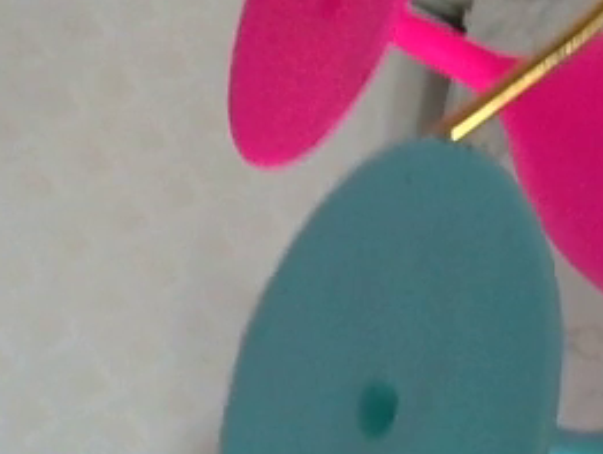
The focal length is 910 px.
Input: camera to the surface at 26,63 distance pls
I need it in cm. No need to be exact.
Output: The range from the camera to the surface at 26,63 is 72 cm.
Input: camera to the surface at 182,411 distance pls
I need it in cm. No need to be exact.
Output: The range from the camera to the surface at 182,411 is 74 cm.
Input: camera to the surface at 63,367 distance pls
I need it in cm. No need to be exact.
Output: The range from the camera to the surface at 63,367 is 70 cm.
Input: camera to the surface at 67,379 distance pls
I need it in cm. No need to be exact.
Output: The range from the camera to the surface at 67,379 is 70 cm.
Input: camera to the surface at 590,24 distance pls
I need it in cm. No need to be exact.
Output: The range from the camera to the surface at 590,24 is 14 cm.
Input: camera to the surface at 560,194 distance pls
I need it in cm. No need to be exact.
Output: The range from the camera to the surface at 560,194 is 21 cm.
